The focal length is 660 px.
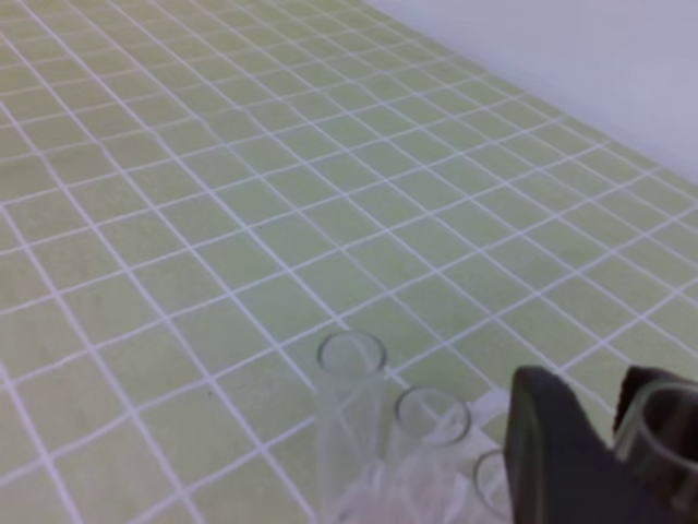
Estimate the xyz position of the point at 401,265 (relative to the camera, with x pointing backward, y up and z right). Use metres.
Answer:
(-0.408, 0.009, 0.040)

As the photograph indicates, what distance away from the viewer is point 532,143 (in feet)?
1.804

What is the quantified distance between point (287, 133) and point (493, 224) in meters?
0.176

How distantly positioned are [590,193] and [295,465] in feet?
1.071

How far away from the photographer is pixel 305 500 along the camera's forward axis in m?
0.279

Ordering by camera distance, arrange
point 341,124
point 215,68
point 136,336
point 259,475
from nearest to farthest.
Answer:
1. point 259,475
2. point 136,336
3. point 341,124
4. point 215,68

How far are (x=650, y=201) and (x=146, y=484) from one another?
1.342ft

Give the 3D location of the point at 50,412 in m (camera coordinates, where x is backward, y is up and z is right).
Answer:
(-0.299, -0.059, -0.128)

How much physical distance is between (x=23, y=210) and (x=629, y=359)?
364 millimetres

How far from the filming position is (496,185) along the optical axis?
494 mm

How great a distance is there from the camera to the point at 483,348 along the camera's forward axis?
14.20 inches

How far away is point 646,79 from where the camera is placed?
54.0 cm

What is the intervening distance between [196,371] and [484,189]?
26.3 cm

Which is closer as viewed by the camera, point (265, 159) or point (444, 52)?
point (265, 159)

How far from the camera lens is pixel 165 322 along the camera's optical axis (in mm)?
349

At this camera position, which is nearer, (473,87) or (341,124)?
(341,124)

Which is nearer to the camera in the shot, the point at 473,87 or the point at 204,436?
the point at 204,436

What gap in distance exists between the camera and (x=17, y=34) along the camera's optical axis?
594 mm

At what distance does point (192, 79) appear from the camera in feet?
1.863

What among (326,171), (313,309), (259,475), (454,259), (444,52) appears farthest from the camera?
(444,52)

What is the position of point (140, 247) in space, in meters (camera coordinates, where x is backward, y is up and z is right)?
(-0.393, 0.020, -0.116)

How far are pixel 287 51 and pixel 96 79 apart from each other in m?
0.181

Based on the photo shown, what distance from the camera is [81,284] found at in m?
0.363
